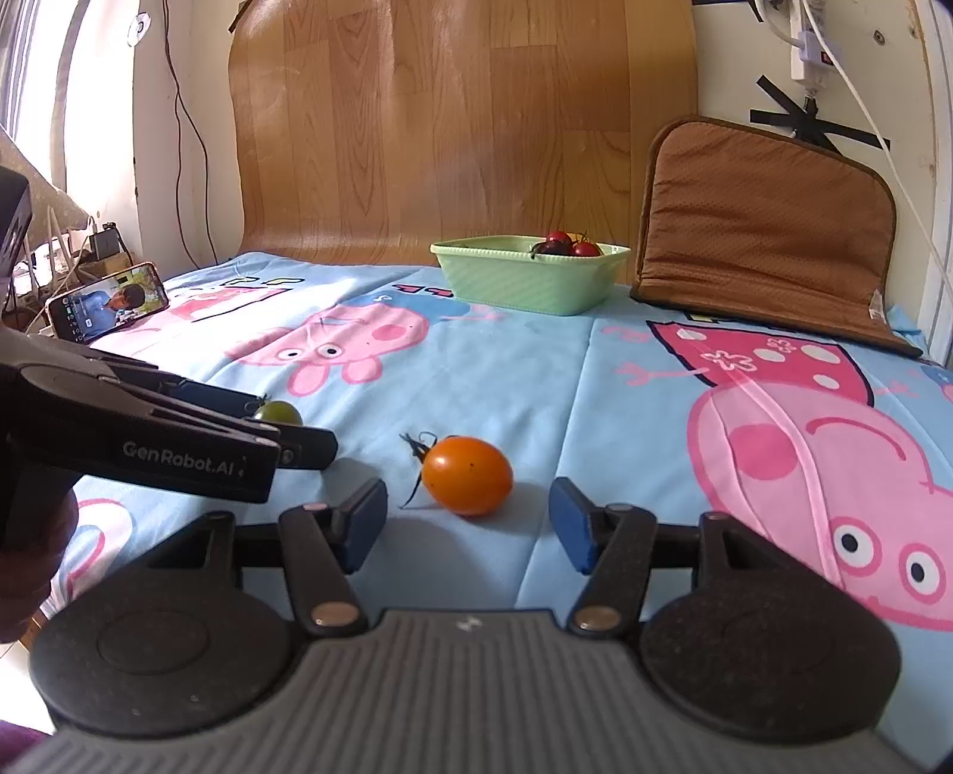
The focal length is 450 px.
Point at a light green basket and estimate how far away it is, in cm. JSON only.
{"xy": [488, 270], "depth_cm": 38.9}
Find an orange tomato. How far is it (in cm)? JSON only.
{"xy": [468, 474], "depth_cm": 15.9}
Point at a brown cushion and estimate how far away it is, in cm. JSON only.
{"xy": [762, 227], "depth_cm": 44.5}
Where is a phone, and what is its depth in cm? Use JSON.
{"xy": [117, 291], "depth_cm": 40.6}
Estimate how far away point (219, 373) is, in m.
0.28
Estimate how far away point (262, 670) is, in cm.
4.3
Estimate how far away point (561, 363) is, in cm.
28.4
